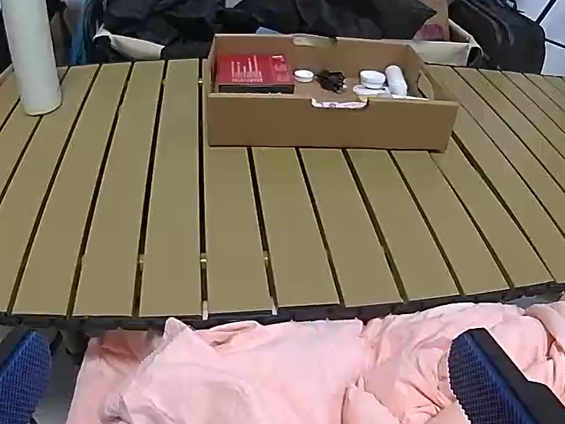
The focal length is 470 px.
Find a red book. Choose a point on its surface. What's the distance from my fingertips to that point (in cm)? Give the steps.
Where the fingertips would meet: at (246, 320), depth ≈ 13.1 cm
Red book: at (252, 71), depth ≈ 62.8 cm
Ahead = object depth - fingertip depth = 62.8 - 13.1 = 49.7 cm
Right of the fingertips ≈ 0.8 cm
Down from the fingertips ≈ -20.5 cm
Total distance = √(ahead² + right² + down²) = √(49.7² + 0.8² + (-20.5)²) = 53.8 cm
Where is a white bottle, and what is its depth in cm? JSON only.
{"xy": [28, 39], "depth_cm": 52.9}
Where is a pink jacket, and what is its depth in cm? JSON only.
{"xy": [328, 419], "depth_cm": 29.0}
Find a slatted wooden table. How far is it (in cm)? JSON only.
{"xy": [305, 235], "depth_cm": 45.3}
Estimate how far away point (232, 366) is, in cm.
32.1
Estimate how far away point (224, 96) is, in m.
0.512
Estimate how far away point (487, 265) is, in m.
0.423
